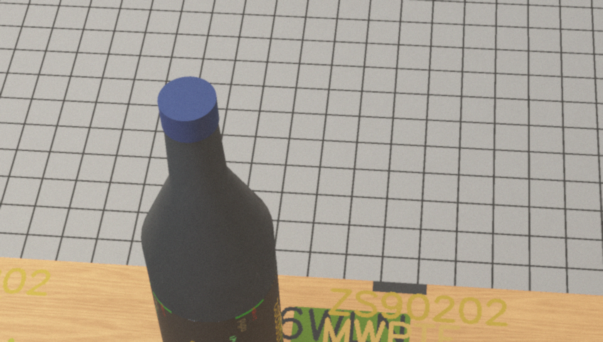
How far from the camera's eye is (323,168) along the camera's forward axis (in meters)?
1.96

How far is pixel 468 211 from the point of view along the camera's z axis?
190.3cm

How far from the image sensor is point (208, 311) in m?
0.77

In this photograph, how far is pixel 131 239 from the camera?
1894 millimetres

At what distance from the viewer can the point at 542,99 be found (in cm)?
202.8

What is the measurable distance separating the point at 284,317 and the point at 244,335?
6.20 inches

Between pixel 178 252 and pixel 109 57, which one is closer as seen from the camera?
pixel 178 252

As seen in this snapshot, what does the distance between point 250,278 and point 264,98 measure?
1299 millimetres

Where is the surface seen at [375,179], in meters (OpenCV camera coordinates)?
(0.106, 0.013, 1.944)

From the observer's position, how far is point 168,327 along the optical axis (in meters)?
0.80

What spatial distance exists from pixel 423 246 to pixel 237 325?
1.10 metres

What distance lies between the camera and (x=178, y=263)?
746mm

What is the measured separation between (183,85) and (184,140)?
2.8cm

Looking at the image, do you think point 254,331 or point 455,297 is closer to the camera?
point 254,331

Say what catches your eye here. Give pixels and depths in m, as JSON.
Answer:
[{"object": "bottle", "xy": [207, 233], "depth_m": 0.733}]

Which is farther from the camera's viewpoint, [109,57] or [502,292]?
[109,57]

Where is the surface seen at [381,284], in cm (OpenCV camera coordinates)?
(5.7, 8.1, 96.9)

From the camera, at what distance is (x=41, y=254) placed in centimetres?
188.3
